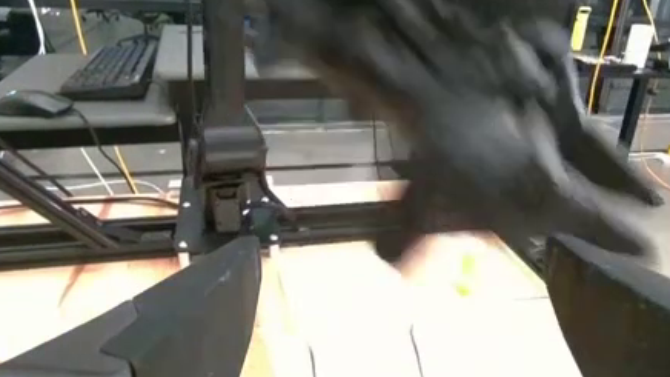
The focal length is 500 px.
1. Depth reading at the point at [20, 33]? In inches, please.
128.2
2. Depth reading at the point at [593, 42]? In inches, please.
99.8
3. Depth reading at the point at [197, 285]? In inches, please.
3.2
4. Depth reading at the point at [51, 36]? In inches, please.
130.4
5. Depth reading at the point at [524, 360]? In inches, please.
18.5
6. Depth reading at the point at [99, 294]? In inches, please.
21.5
7. What's the z-distance of the point at [317, 228] from the camera? In inches, please.
26.3
